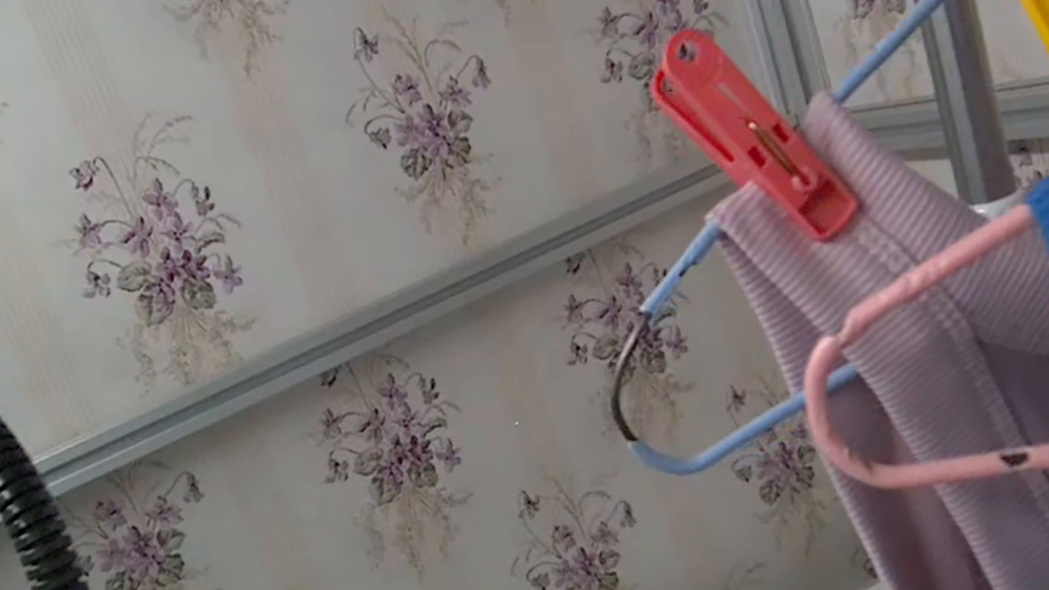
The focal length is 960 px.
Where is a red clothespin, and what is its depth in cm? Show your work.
Pixel: (704, 93)
Edge pixels: (664, 52), (842, 229)
Apparent size = √((842 - 664)² + (229 - 52)²) = 251 px
Real size ≈ 5.5 cm
Distance = focal length × real size / apparent size = 960 × 5.5 / 251 = 21.0 cm
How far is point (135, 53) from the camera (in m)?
0.716
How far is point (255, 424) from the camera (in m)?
0.777
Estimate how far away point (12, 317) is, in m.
0.712
